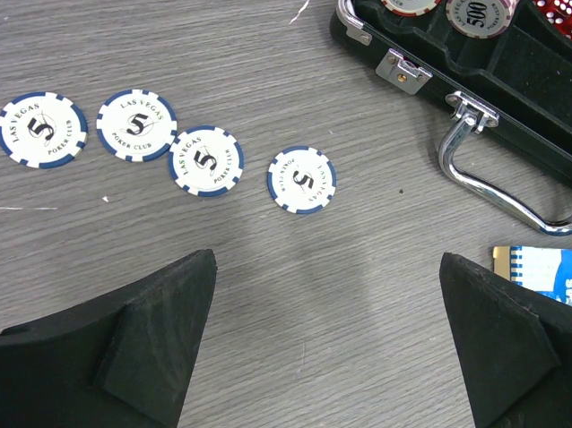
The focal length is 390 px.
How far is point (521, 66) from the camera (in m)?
0.266
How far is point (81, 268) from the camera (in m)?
0.194
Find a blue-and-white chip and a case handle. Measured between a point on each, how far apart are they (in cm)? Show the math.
Blue-and-white chip: at (41, 125), depth ≈ 19.5 cm
Case handle: at (474, 116), depth ≈ 22.5 cm
Gap in the image plane ≈ 23.1 cm
Depth gap = 22.5 − 19.5 = 3.0 cm
Straight-line distance = √(gap in the image plane² + depth gap²) = √(23.1² + 3.0²) = 23.3 cm
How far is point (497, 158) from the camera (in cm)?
26.0
